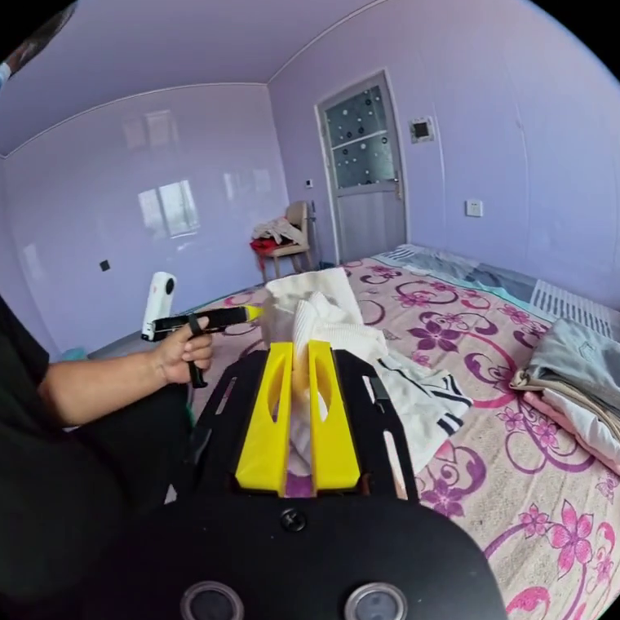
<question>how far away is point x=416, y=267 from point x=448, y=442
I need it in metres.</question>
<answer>Approx. 1.11 m.</answer>
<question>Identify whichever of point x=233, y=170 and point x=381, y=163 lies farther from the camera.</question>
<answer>Point x=233, y=170.</answer>
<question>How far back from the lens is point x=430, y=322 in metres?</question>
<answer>Approx. 0.70 m.</answer>
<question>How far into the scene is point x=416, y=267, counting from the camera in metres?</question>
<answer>Approx. 1.26 m.</answer>
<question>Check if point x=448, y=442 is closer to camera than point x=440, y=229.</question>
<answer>Yep.</answer>
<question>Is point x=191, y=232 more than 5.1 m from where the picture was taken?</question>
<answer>Nope.</answer>
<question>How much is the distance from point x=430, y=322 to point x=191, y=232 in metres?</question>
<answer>Approx. 2.74 m.</answer>
